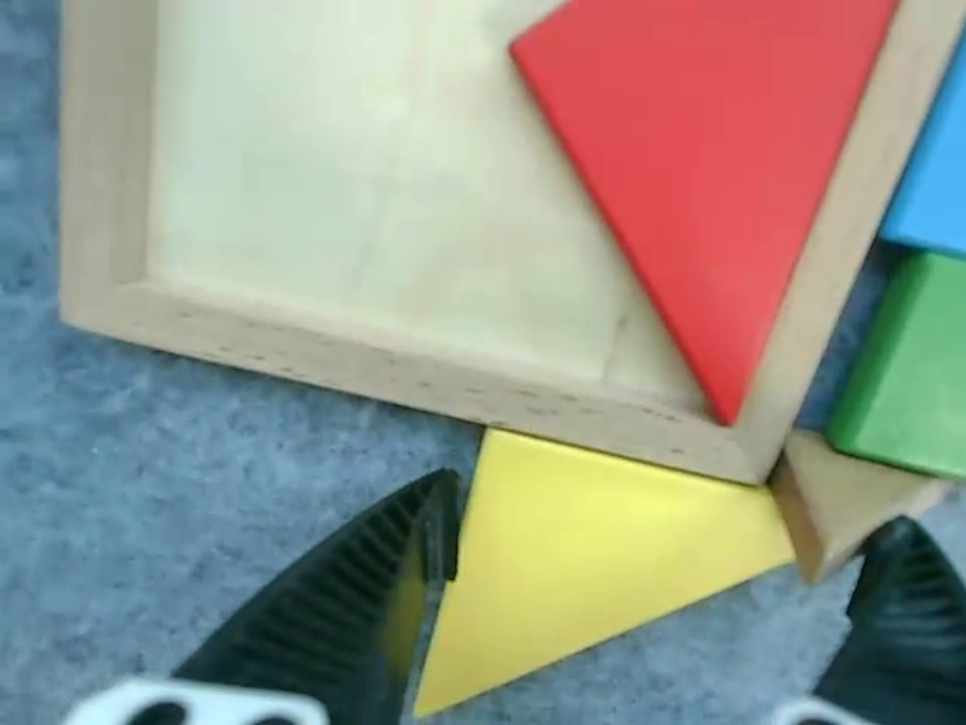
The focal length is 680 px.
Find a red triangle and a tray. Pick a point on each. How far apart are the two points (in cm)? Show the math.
Red triangle: pixel (710, 153), depth ≈ 9.6 cm
Tray: pixel (376, 378), depth ≈ 11.1 cm
Difference in the image plane ≈ 5.9 cm
Depth difference = 11.1 - 9.6 = 1.5 cm
Straight-line distance = sqrt(difference in the image plane^2 + depth difference^2) = sqrt(5.9^2 + 1.5^2) = 6.1 cm
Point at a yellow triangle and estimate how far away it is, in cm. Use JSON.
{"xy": [589, 559], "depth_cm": 12.1}
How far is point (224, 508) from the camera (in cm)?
13.2
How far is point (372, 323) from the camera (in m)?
0.11
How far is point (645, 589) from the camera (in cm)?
12.3
